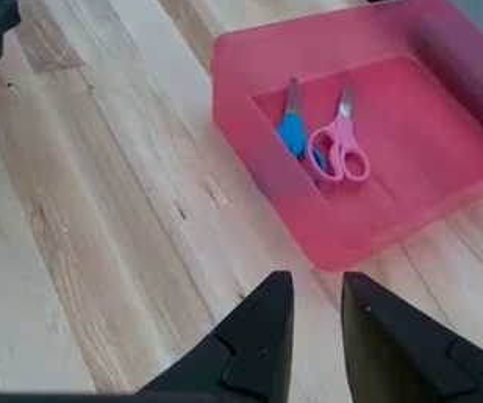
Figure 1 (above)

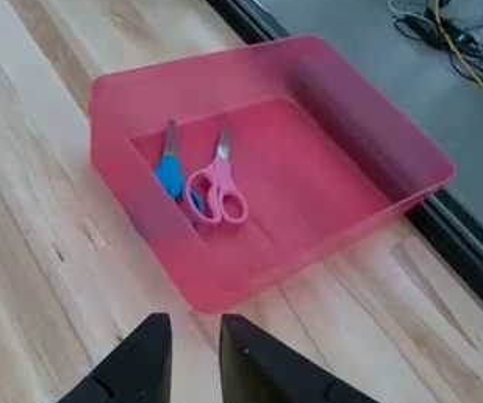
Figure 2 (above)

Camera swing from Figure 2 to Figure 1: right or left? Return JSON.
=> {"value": "left"}
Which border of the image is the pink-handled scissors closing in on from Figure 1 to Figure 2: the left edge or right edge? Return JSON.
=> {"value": "left edge"}
